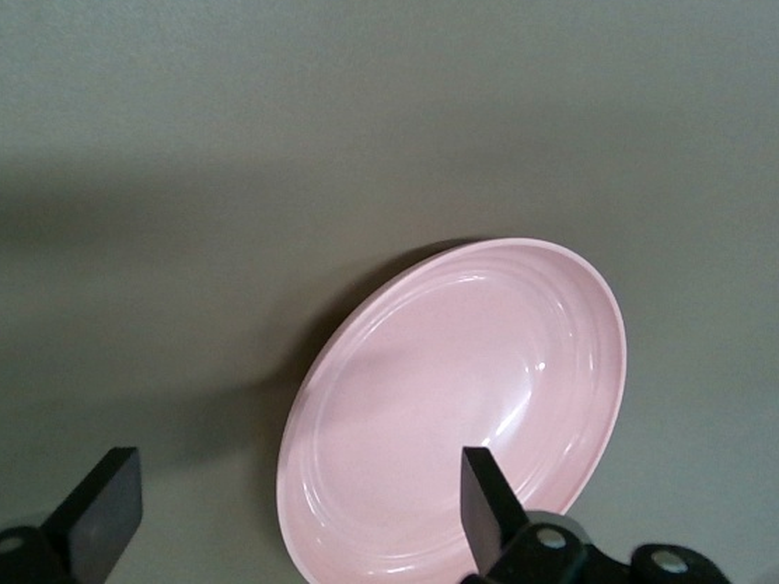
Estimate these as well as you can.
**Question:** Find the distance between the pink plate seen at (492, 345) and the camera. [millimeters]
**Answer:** Around 272 mm.

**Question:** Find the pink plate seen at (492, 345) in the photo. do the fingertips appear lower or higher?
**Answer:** Lower.

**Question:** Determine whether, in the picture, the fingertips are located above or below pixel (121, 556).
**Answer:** Above.

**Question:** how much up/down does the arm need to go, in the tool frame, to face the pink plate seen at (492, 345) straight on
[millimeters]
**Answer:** 7 mm up.

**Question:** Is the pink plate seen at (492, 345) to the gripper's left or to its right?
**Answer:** Right.

